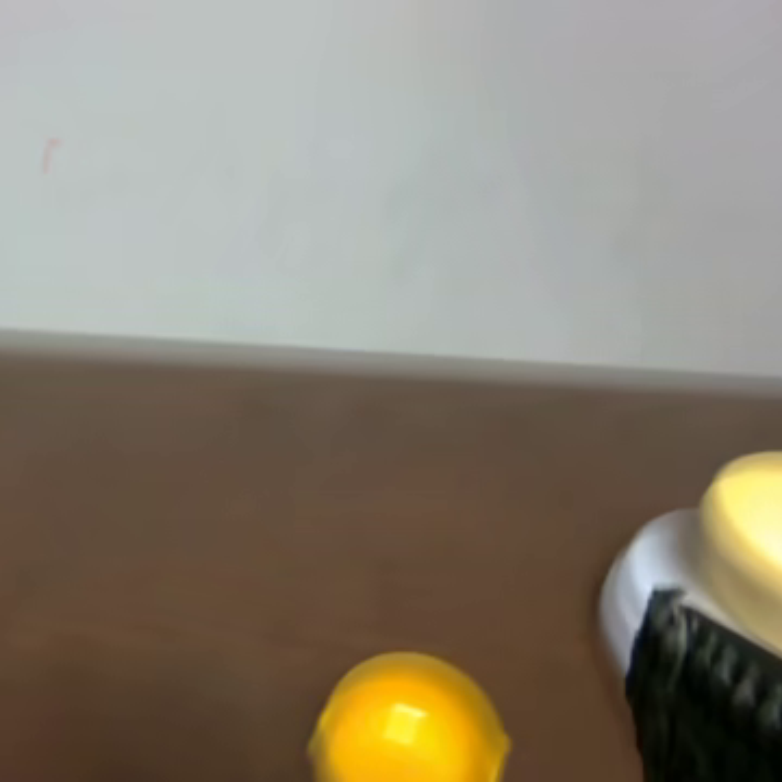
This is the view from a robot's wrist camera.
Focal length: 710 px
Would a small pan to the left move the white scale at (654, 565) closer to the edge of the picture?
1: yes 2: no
1
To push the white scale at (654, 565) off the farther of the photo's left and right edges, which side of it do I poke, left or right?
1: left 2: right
2
